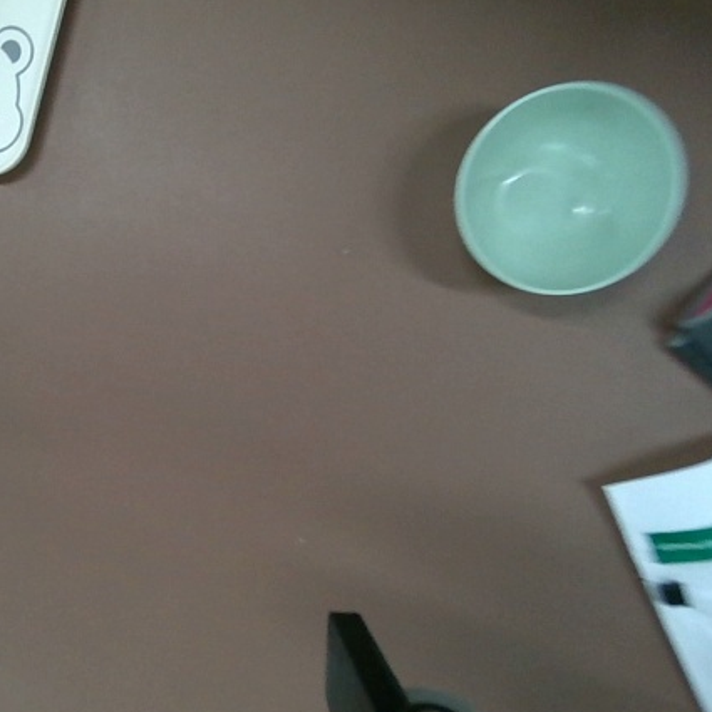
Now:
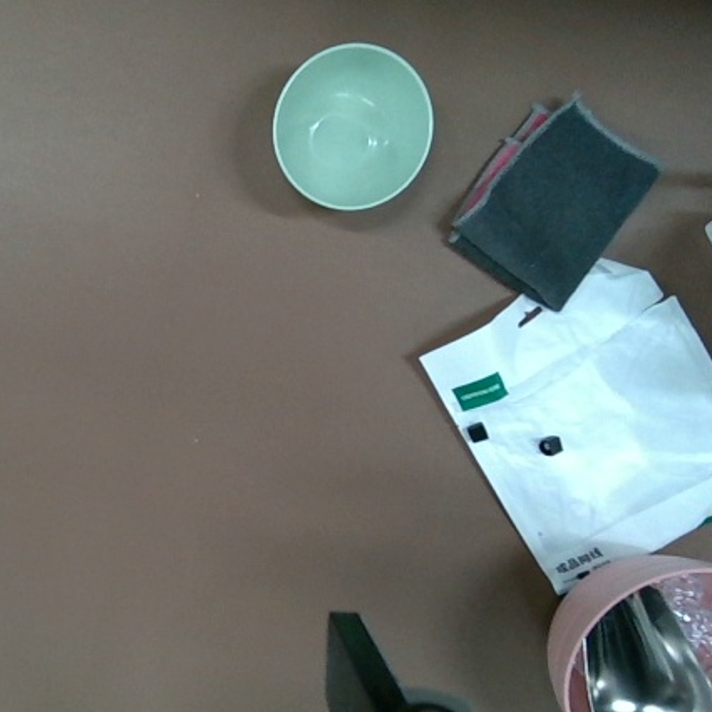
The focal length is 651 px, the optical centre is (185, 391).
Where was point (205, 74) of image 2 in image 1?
[376, 108]
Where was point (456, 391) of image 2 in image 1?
[652, 537]
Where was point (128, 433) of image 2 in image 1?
[223, 518]
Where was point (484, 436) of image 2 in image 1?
[682, 600]
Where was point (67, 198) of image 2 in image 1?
[191, 238]
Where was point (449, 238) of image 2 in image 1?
[669, 341]
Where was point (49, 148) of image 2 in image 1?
[178, 178]
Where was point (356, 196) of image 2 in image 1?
[550, 277]
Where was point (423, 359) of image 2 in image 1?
[610, 489]
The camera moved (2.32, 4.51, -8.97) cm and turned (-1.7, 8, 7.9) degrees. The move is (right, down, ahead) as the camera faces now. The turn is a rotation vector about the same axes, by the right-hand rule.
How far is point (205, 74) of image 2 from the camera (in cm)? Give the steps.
Same point in image 1: (376, 108)
Lens distortion: small
With the camera's turn undone = (376, 108) rotated by (1.7, -8, -7.9) degrees = (242, 75)
Parallax in x = 242 - 205 = 37 px
Pixels from centre = 242 - 185 = 57 px
Depth = (focal length * move right - pixels from centre * move ahead) / parallax = (651 * 2.32 - 57 * (-8.97)) / 37 = (1510.32 - (-511.29)) / 37 = 2021.61 / 37 = 54.6 cm
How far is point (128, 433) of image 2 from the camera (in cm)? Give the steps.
Same point in image 1: (223, 518)
Lens distortion: small
With the camera's turn undone = (223, 518) rotated by (1.7, -8, -7.9) degrees = (148, 498)
Parallax in y = 498 - 433 = 65 px
Pixels from centre = 498 - 391 = 107 px
Depth = (focal length * move down - pixels from centre * move ahead) / parallax = (651 * 4.51 - 107 * (-8.97)) / 65 = (2936.01 - (-959.79)) / 65 = 3895.8 / 65 = 59.9 cm
